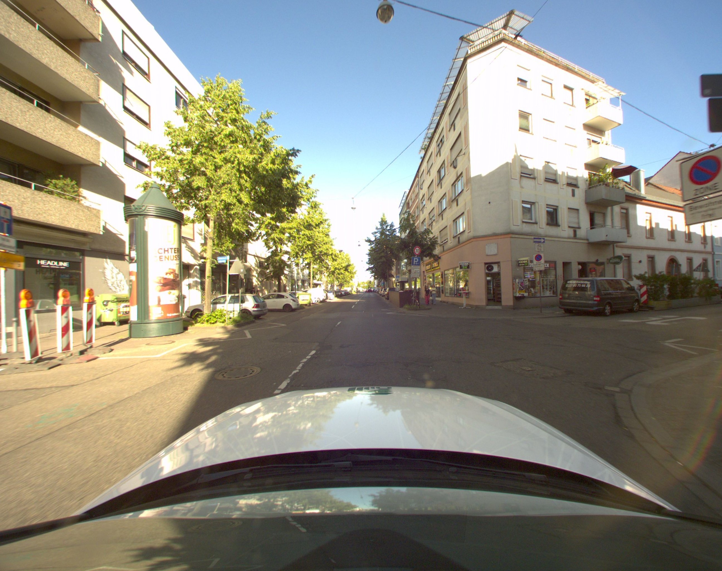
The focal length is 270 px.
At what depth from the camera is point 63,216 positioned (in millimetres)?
10292

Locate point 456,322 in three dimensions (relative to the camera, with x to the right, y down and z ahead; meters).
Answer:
(4.06, 1.70, 12.16)

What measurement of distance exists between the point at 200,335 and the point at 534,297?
710 inches

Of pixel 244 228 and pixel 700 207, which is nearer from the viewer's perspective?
pixel 700 207

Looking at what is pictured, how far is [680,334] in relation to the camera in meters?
8.18

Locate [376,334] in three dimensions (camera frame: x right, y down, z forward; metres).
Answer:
(0.35, 1.71, 9.24)

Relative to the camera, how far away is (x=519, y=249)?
16.5 meters

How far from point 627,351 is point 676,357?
76 centimetres

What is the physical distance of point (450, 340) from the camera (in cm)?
800

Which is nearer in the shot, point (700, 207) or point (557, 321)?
point (700, 207)

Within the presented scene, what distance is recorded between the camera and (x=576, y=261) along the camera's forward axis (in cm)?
1860

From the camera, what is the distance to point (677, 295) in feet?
53.8

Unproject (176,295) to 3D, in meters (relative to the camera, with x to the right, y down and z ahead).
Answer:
(-6.83, 0.40, 9.74)

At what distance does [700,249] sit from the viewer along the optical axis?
26.5m

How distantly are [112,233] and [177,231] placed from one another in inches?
250

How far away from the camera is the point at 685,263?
25.1 m

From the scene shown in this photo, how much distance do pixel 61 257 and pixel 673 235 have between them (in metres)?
43.6

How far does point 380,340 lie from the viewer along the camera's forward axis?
8226 millimetres

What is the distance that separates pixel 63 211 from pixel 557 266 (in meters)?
25.3

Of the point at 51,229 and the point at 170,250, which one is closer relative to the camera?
the point at 170,250

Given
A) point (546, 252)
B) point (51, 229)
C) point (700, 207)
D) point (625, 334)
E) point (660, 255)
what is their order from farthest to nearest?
point (660, 255), point (546, 252), point (51, 229), point (625, 334), point (700, 207)

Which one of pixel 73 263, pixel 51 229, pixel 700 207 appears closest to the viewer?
pixel 700 207

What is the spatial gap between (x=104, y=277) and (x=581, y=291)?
23.1m
